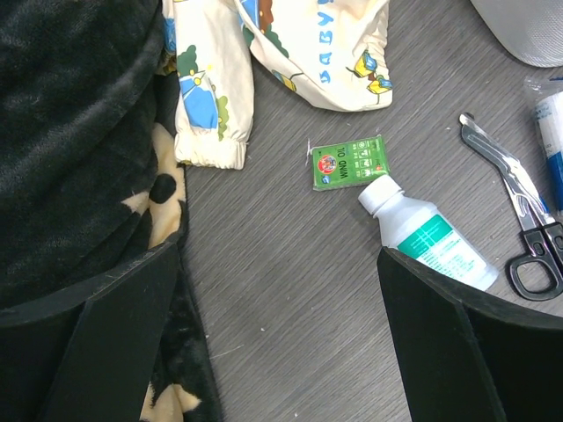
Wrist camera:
Prompt: how wide would u say the small green box is
a: 0.9 cm
b: 3.5 cm
c: 1.4 cm
d: 2.3 cm
Response: b: 3.5 cm

Prompt: How long is the small green box, as best you can tell?
a: 11.2 cm
b: 2.9 cm
c: 5.7 cm
d: 21.8 cm
Response: c: 5.7 cm

Prompt: the depth at the small green box?
a: 15.8 cm
b: 27.0 cm
Response: b: 27.0 cm

Prompt: distance camera the scissors
a: 13.3 cm
b: 23.7 cm
Response: b: 23.7 cm

Prompt: How far are the small green box located at <354, 163> and the scissors located at <542, 232> from each other?
a: 13.9 cm
b: 23.7 cm
Response: a: 13.9 cm

